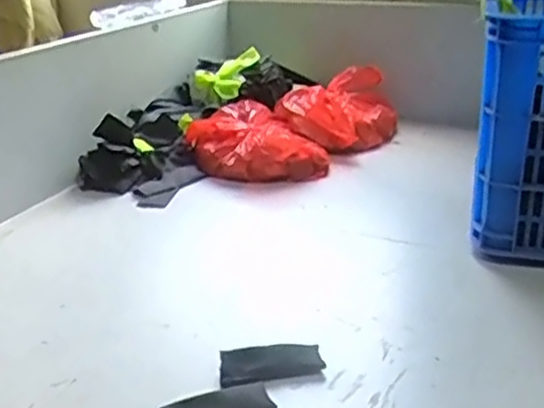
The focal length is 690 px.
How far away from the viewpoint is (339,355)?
28.48 inches

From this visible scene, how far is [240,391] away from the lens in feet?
2.211

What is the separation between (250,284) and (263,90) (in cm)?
62.1

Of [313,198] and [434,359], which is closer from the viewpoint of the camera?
[434,359]

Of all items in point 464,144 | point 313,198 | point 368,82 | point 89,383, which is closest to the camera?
point 89,383

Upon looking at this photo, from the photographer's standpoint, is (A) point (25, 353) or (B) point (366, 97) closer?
(A) point (25, 353)

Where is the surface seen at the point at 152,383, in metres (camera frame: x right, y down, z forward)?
(-0.121, 0.181, 0.705)

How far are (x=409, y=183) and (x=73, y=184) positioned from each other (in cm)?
56.0

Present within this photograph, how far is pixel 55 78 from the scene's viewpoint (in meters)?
1.105

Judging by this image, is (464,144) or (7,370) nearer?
(7,370)

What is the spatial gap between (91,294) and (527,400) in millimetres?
540

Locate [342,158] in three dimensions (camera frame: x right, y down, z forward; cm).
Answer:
(12.6, -8.1, 123.5)

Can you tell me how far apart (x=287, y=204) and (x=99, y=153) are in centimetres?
34.4

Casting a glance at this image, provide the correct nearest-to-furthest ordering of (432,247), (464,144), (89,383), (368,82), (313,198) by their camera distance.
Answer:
(89,383)
(432,247)
(313,198)
(464,144)
(368,82)

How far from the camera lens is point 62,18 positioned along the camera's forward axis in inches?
73.32

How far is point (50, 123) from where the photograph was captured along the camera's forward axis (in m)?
1.117

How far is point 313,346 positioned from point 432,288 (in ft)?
0.687

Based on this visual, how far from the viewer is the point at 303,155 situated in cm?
119.3

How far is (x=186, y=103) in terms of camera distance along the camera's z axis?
55.79 inches

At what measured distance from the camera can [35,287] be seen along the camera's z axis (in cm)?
91.7

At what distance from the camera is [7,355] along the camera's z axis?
76.6cm

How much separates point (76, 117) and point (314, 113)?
42.5 centimetres

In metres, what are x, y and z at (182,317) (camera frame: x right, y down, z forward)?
(-0.105, 0.134, 0.818)
